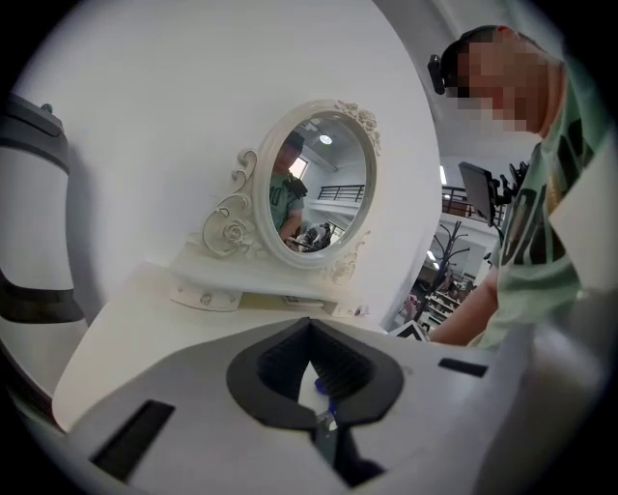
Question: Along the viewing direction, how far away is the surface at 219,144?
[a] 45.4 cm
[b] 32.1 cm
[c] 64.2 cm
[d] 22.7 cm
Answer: b

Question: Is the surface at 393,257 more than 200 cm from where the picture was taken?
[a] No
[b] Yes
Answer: a

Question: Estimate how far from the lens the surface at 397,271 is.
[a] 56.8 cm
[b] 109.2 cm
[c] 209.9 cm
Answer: b

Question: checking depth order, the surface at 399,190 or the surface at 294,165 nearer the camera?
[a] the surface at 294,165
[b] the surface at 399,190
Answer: a

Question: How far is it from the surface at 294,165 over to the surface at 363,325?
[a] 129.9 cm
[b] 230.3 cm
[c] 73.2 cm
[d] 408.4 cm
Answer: c

